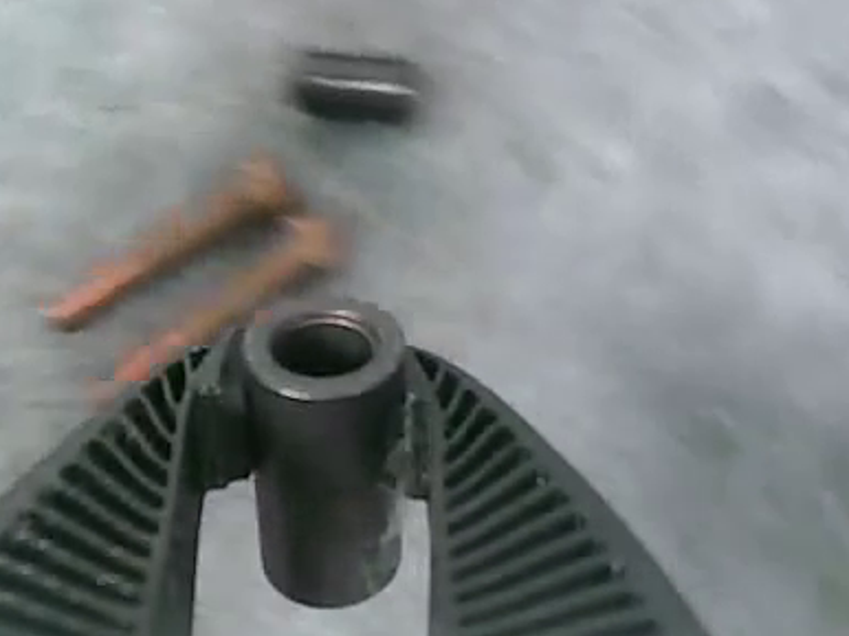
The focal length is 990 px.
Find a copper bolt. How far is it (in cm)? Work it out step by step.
Location: (260, 192)
Edge pixels: (57, 301), (284, 176)
Size in pixels = √((284 - 57)² + (301 - 176)²) = 259 px
Physical size ≈ 6.9 cm
Depth = focal length · physical size / size in pixels = 990 · 6.9 / 259 = 26.4 cm
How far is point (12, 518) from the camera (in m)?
0.09
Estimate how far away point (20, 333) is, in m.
0.27
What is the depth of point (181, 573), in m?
0.10
